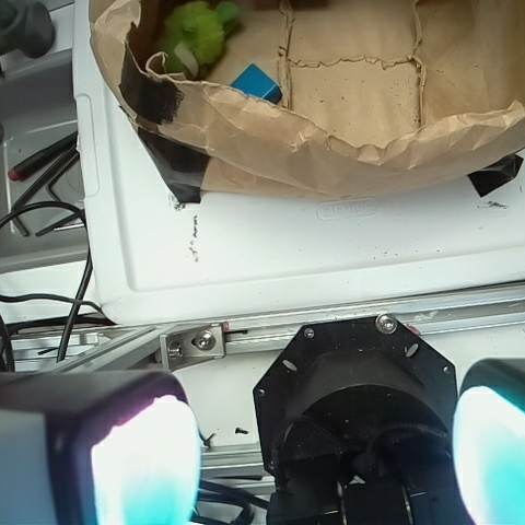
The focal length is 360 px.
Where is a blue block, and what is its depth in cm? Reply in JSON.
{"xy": [255, 82], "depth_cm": 27.1}
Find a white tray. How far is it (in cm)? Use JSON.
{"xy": [230, 254], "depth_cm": 29.8}
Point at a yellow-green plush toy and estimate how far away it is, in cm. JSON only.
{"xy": [196, 27], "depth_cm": 24.7}
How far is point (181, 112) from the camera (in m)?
0.16
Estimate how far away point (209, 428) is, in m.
0.30
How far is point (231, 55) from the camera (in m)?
0.28
